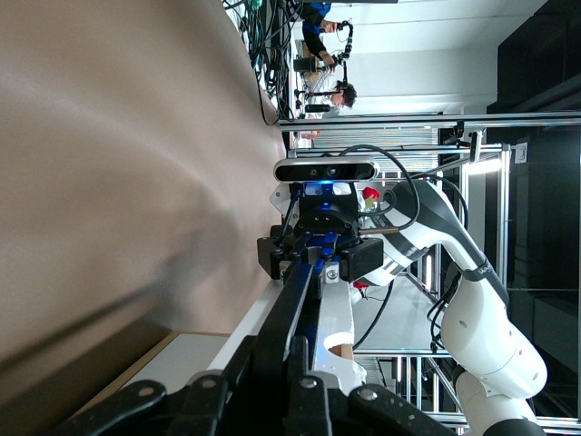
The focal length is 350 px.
Query: How far does the camera sit from pixel 121,79? (in cm) Digits only.
Result: 33.2
Query: How far is pixel 146,411 from me, looking through this camera? (in cm) Digits only.
Result: 10.3
Query: I need the actual distance from pixel 92,330 to pixel 121,79, not the on-screen one. (in cm) Digits only.
Result: 23.0
